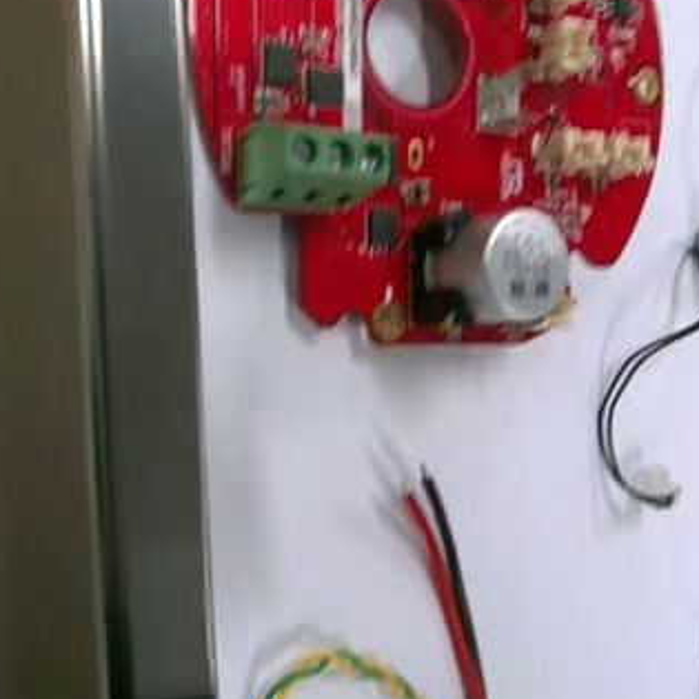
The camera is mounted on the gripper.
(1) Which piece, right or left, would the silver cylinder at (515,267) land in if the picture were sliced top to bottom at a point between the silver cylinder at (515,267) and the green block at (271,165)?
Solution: right
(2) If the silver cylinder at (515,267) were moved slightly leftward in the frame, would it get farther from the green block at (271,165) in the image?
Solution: no
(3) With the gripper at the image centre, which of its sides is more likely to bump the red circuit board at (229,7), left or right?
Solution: left
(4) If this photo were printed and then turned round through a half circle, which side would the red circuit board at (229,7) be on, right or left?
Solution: right
